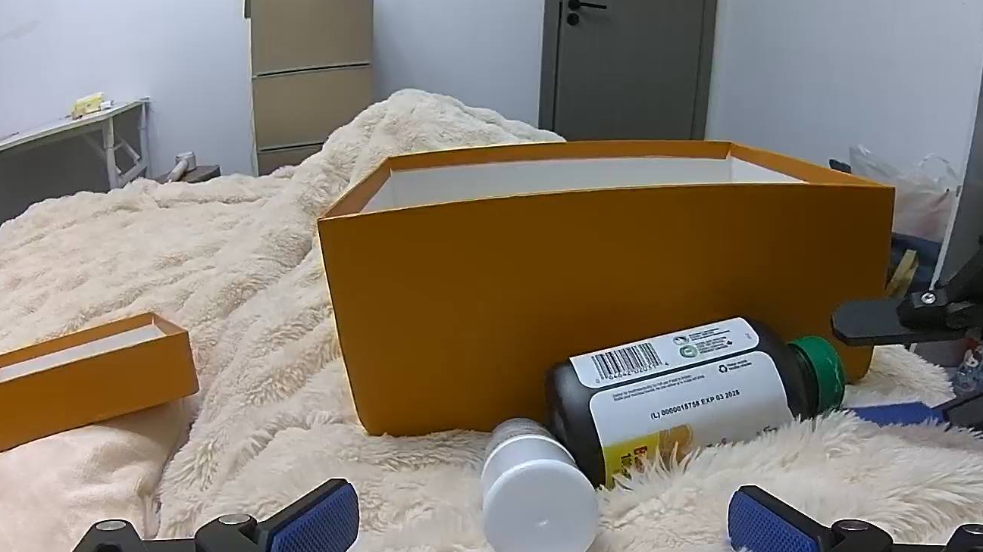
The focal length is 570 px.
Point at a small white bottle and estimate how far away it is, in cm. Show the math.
Pixel: (540, 506)
Opposite edges: (482, 502), (596, 493)
Span in the image = √((596 − 482)² + (502 − 493)²) = 114 px
True span ≈ 3.3 cm
Depth = focal length × true span ÷ span in the image = 570 × 3.3 ÷ 114 = 16.5 cm
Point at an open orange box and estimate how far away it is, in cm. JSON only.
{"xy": [601, 279], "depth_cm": 25.2}
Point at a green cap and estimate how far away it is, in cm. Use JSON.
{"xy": [821, 373], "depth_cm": 22.1}
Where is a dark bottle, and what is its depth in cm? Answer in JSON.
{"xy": [683, 391], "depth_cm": 21.4}
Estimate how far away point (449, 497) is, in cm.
20.3
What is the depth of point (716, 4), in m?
2.08
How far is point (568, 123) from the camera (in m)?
2.20
